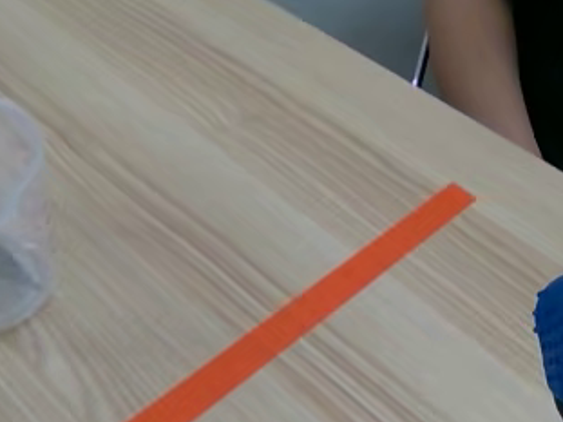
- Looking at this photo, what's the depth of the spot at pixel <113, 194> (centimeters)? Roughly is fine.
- 42 centimeters.
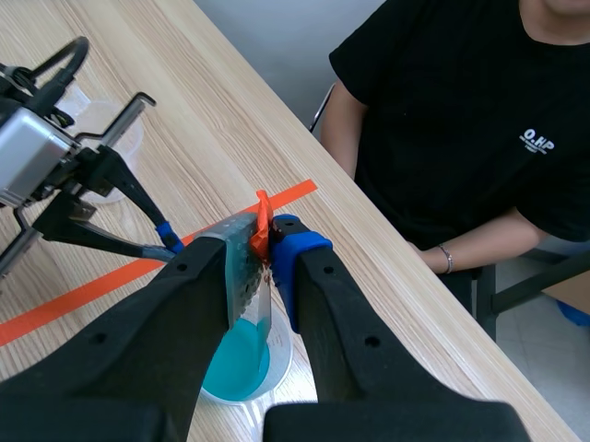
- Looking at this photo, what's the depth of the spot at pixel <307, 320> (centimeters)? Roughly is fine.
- 9 centimeters.
